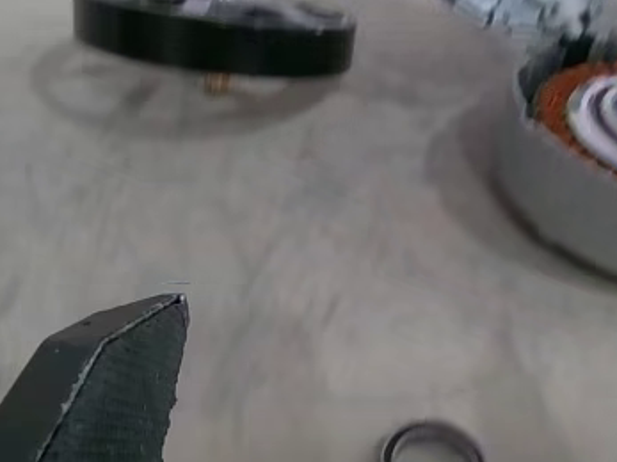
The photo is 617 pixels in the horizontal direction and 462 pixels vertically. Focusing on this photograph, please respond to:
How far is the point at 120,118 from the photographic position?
0.682 feet

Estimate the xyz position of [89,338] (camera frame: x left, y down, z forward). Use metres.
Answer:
(0.024, 0.012, 0.079)

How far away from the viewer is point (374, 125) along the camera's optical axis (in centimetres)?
21.3

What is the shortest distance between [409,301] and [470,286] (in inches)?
0.62

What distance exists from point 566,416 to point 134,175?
122mm

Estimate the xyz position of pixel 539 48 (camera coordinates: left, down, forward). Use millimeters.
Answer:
(-69, -55, 209)

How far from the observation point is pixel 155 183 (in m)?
0.19

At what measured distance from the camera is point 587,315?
6.27 inches

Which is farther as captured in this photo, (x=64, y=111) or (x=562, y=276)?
(x=64, y=111)

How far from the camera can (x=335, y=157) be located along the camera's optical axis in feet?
0.66

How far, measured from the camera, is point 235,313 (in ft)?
0.51

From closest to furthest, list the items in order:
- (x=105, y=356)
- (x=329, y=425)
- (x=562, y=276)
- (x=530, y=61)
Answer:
(x=105, y=356), (x=329, y=425), (x=562, y=276), (x=530, y=61)

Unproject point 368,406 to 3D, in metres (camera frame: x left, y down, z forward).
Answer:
(-0.012, 0.035, 0.139)

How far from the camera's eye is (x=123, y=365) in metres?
0.08

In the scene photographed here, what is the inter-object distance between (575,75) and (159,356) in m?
0.16

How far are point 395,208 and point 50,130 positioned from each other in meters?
0.10

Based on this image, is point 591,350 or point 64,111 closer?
point 591,350

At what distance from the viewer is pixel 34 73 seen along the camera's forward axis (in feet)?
0.73

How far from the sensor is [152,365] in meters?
0.09

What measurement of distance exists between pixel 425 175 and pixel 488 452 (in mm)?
87

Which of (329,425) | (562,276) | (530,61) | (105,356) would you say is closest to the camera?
(105,356)

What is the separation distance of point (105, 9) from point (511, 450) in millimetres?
147

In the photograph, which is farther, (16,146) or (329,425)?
(16,146)
